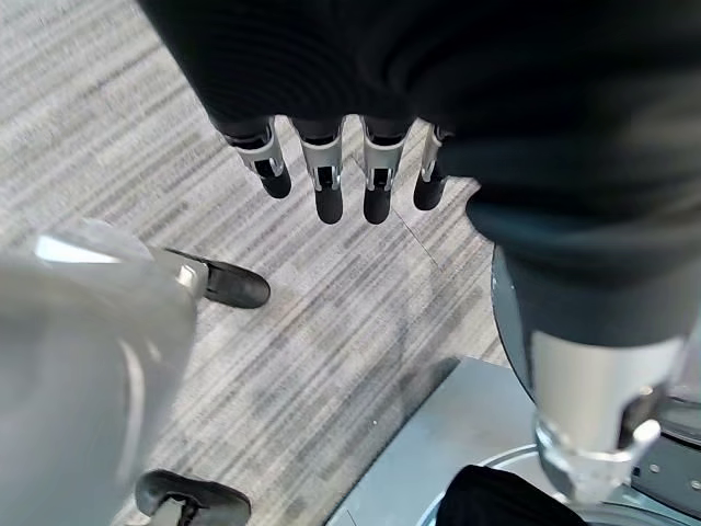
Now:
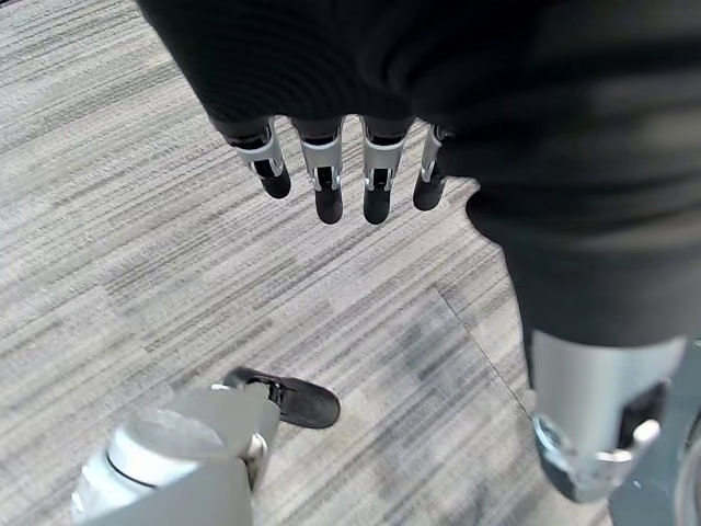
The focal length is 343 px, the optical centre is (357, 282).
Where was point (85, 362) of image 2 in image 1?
out of view
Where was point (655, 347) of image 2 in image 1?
on the gripper
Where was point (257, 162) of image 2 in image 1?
on the gripper
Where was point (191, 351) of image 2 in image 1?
[105, 240]
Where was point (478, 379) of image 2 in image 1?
[396, 242]
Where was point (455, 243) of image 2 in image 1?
hidden
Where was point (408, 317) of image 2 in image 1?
hidden
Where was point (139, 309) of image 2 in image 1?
[33, 201]
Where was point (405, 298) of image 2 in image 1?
hidden
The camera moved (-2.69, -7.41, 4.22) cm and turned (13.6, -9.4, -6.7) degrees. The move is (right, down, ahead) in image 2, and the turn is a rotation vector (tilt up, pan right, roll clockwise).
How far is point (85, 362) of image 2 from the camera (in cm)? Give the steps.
In image 1: out of view, so can't triangulate
Depth ≈ 48.3 cm
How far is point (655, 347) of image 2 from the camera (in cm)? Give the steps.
In image 1: it moves with the camera, so can't triangulate
Depth ≈ 6.6 cm
